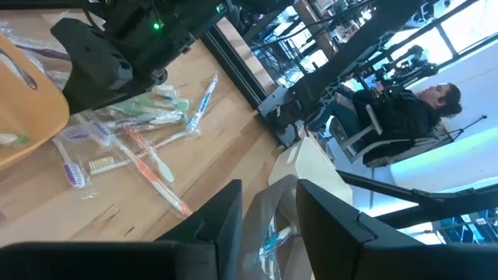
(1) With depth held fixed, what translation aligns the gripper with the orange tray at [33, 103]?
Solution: 9.0 inches left, 0.3 inches up
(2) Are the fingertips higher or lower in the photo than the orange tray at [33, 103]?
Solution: lower
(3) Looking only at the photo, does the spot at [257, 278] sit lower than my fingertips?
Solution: yes
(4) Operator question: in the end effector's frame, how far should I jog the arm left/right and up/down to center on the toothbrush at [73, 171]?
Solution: 8.3 inches left, 2.8 inches down
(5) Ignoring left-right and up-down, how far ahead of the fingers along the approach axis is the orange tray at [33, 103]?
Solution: about 5.9 inches
